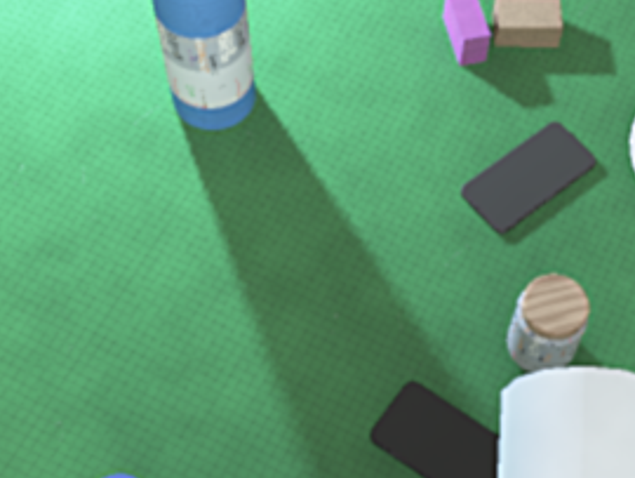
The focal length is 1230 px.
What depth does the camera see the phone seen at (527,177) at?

roughly 1.271 m

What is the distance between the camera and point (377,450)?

roughly 1.145 m

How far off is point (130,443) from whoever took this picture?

roughly 1.153 m

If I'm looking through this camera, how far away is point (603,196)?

roughly 1.269 m

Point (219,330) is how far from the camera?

roughly 1.204 m

